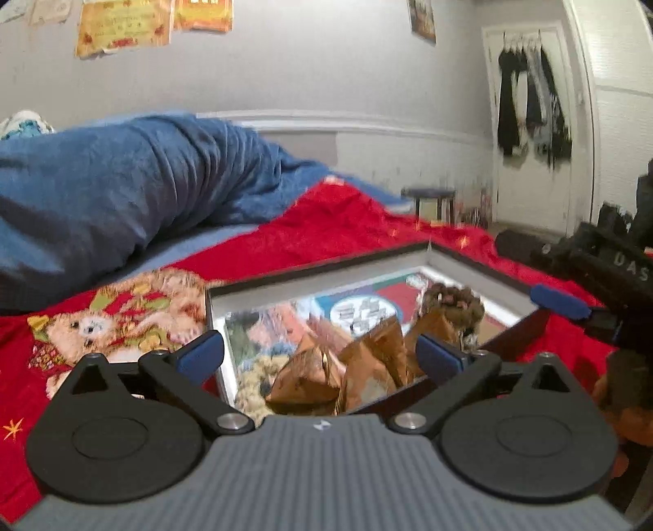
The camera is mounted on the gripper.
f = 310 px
What's the camera depth reading for the surface at 184,124? (in centimetres) Format: JSON
=> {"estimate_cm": 55.7}
What's the camera depth reading for the surface at 427,150? (in centimetres) Format: JSON
=> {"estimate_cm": 189.0}
What's the camera depth reading for the surface at 342,273? (in centimetres) Format: JSON
=> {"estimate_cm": 38.7}
